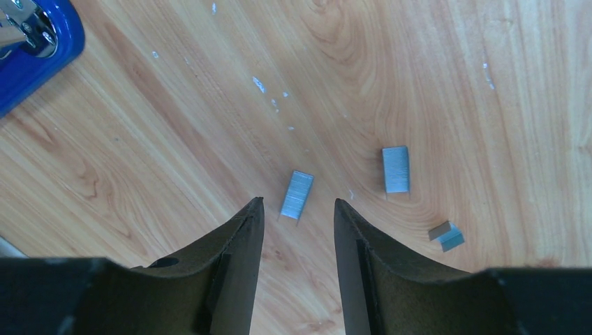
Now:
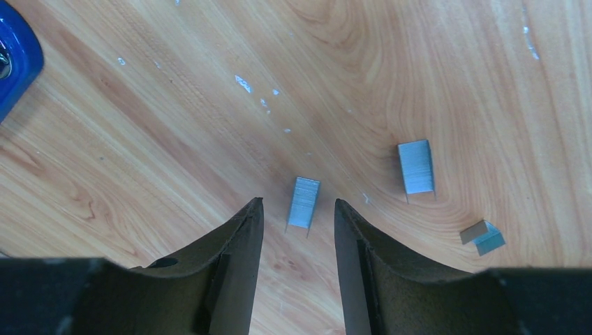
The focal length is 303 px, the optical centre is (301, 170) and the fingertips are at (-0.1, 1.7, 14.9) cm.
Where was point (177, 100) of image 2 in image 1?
[198, 93]
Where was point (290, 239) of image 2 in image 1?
[280, 229]
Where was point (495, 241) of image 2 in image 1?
[457, 240]
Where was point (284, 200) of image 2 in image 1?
[279, 191]
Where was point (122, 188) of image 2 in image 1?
[130, 169]
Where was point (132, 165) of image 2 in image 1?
[145, 147]
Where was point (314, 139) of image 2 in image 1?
[313, 138]
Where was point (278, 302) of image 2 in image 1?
[260, 293]
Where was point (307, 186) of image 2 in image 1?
[302, 180]
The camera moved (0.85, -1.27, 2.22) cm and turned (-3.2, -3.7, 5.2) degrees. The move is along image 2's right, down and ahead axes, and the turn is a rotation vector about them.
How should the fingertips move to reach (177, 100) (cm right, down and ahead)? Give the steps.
Same point in image 1: (198, 93)
Lens distortion: small
With the camera's turn undone = (198, 93) rotated by (3.2, 3.7, -5.2) degrees = (211, 85)
Parallax in x = 211 - 177 = 34 px
Pixels from centre = 211 - 301 = -90 px
Depth = (focal length * move right - pixels from centre * move ahead) / parallax = (303 * 0.85 - (-90) * 2.22) / 34 = (257.55 - (-199.8)) / 34 = 457.35 / 34 = 13.5 cm
Right of the camera = (x - centre x) * depth / focal length = (177 - 301) * 13.5 / 303 = -5.5 cm
Down from the camera = (y - centre y) * depth / focal length = (100 - 170) * 13.5 / 303 = -3.1 cm
From the fingertips = (right, down, depth) - fingertips = (-5.5, -3.1, 13.5) - (-0.1, 1.7, 14.9) = (-5.4, -4.8, -1.4) cm
Would the fingertips close on that exact spot? no
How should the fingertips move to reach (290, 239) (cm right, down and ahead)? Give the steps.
Same point in image 1: (280, 229)
Lens distortion: small
With the camera's turn undone = (280, 229) rotated by (3.2, 3.7, -5.2) degrees = (304, 212)
Parallax in y = 212 - 239 = -27 px
Pixels from centre = 212 - 170 = 42 px
Depth = (focal length * move down - pixels from centre * move ahead) / parallax = (303 * (-1.27) - 42 * 2.22) / (-27) = (-384.81 - 93.24) / (-27) = -478.05 / (-27) = 17.7 cm
Right of the camera = (x - centre x) * depth / focal length = (290 - 301) * 17.7 / 303 = -0.6 cm
Down from the camera = (y - centre y) * depth / focal length = (239 - 170) * 17.7 / 303 = 4.0 cm
From the fingertips = (right, down, depth) - fingertips = (-0.6, 4.0, 17.7) - (-0.1, 1.7, 14.9) = (-0.5, 2.3, 2.8) cm
Would the fingertips close on that exact spot? no
